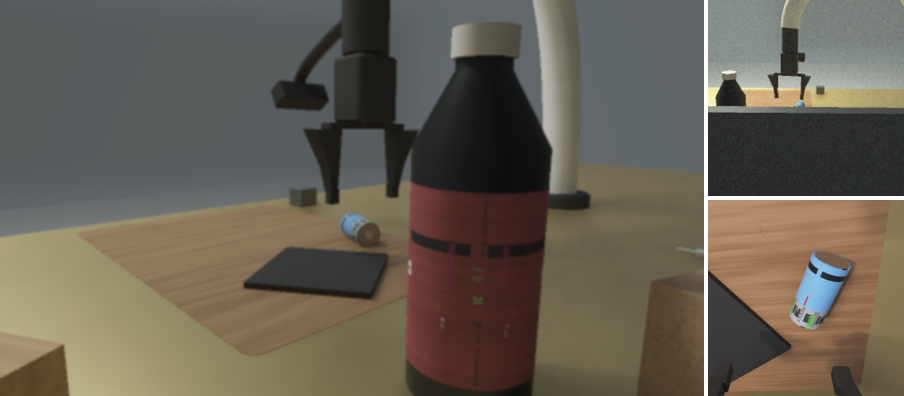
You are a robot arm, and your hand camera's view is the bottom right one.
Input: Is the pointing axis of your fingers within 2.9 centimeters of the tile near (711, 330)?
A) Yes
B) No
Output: B
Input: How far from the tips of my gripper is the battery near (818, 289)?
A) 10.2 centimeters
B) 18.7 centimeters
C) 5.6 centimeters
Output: C
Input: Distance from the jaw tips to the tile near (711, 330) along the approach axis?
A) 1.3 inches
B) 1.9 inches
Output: B
